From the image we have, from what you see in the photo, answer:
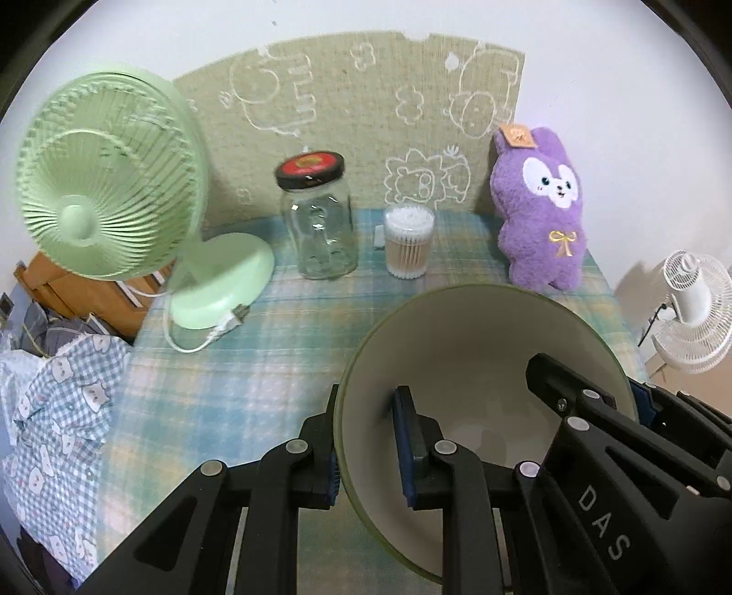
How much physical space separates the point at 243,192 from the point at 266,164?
0.210 feet

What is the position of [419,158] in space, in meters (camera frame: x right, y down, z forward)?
(0.068, -0.219, 0.333)

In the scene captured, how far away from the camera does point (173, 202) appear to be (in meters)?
0.160

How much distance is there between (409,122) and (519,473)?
1.220ft

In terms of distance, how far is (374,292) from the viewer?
1.059 feet

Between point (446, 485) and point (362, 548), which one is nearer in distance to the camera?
point (446, 485)

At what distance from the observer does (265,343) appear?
28.8cm

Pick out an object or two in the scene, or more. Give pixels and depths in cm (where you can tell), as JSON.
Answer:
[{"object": "green desk fan", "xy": [105, 183]}, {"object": "cotton swab tub", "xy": [408, 243], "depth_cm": 28.7}, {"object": "plaid tablecloth", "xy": [256, 366], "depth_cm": 27.2}, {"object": "lidded glass jar", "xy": [320, 229]}, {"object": "white fan", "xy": [691, 311]}, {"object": "purple plush rabbit", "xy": [540, 211], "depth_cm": 26.1}]

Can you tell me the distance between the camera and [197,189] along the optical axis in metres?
0.171

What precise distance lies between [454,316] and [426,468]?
0.258ft

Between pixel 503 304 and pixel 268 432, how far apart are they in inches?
8.65

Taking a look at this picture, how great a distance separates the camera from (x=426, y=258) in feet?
1.047

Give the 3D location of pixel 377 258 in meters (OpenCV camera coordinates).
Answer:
(0.010, -0.077, 0.356)

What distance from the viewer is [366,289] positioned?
0.325 meters

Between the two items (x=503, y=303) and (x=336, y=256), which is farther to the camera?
(x=336, y=256)

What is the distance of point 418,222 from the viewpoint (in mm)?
284

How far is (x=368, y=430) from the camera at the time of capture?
3.97 inches

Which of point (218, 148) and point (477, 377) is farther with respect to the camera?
point (218, 148)
